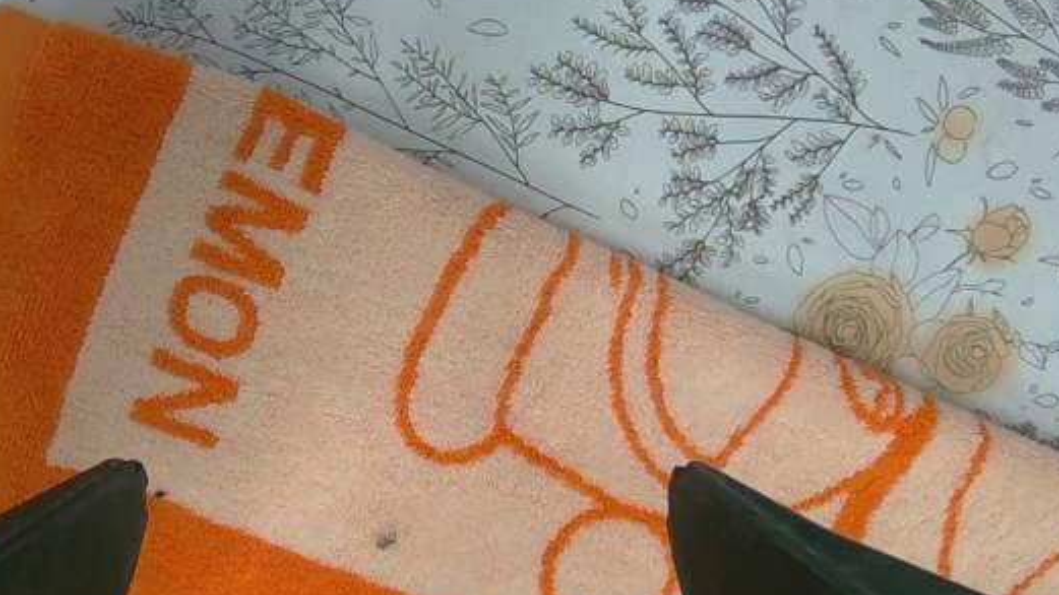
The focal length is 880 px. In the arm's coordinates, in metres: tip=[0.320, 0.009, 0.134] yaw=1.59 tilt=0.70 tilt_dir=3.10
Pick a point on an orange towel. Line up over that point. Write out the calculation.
Orange towel: pixel (407, 388)
Going straight down, the gripper lands at: (392, 363)
Offset right in the image ~ 0.005 m
Offset up in the image ~ -0.007 m
Image right, in the arm's axes = (cos(yaw), sin(yaw)) = (cos(1.59), sin(1.59)) = (-0.019, 1.000)
Image up, in the arm's axes = (-sin(yaw), cos(yaw)) = (-1.000, -0.019)
Move = offset right * image right + offset up * image up = 0.005 * (-0.019, 1.000) + (-0.007) * (-1.000, -0.019) = (0.007, 0.005) m
Goal = tip + move = (0.320, 0.009) + (0.007, 0.005) = (0.327, 0.014) m
Distance to move = sqrt(0.007**2 + 0.005**2) = 0.009 m
Lined up already (within 0.02 m)? 0.009 < 0.02, so yes
